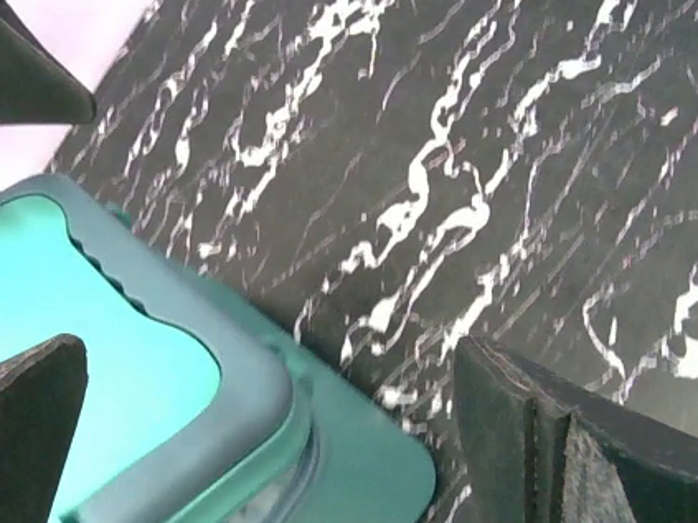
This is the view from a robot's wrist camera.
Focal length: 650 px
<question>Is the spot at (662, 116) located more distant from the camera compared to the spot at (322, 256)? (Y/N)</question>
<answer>N</answer>
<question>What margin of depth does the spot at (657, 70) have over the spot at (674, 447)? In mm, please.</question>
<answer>268</answer>
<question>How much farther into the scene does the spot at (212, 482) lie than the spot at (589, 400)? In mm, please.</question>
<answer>84</answer>
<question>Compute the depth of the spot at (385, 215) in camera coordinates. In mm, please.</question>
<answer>403</answer>
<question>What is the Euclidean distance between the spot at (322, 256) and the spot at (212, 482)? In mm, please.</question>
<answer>239</answer>
